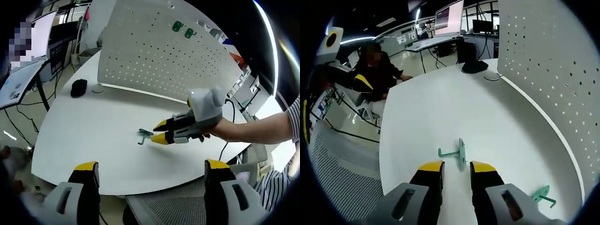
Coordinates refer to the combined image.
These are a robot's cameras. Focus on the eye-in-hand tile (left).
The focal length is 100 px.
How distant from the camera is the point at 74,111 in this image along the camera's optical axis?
24.6 cm

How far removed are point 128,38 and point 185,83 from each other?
0.311 metres

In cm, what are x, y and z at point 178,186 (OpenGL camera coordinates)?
(7.9, -20.3, -22.6)

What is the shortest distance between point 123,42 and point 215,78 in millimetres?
446

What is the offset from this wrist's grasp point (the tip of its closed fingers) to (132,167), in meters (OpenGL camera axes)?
(-0.042, -0.075, -0.095)

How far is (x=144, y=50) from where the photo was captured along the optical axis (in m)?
0.289

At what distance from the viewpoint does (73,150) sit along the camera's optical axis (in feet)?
0.588

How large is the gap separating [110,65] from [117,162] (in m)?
0.323

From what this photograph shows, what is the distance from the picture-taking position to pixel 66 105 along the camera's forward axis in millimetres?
246

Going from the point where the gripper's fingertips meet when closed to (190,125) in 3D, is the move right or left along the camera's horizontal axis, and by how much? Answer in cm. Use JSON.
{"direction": "right", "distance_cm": 9.4}

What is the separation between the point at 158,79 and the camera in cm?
38.9

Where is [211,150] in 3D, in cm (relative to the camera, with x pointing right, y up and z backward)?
(26.7, -15.1, -35.9)

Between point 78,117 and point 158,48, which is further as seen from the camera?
point 158,48

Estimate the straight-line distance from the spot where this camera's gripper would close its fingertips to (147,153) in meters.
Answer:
0.144

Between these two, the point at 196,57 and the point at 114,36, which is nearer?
the point at 114,36

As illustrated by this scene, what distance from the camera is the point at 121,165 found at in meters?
0.212

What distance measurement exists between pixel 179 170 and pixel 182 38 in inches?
17.28

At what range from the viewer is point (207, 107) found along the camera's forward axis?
0.529 feet

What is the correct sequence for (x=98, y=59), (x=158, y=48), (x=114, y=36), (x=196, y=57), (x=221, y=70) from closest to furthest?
(x=114, y=36) < (x=158, y=48) < (x=196, y=57) < (x=221, y=70) < (x=98, y=59)

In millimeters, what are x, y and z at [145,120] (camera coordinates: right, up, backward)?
(-18, -16, -334)

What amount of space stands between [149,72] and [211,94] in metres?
0.272

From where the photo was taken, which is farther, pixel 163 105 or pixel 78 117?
pixel 163 105

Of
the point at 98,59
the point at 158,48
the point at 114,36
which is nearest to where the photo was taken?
the point at 114,36

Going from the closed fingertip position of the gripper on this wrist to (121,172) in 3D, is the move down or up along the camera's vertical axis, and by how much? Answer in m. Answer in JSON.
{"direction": "down", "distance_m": 0.083}

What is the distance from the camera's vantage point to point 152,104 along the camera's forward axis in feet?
1.326

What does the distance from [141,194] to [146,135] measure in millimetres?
171

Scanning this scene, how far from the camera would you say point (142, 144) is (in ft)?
0.893
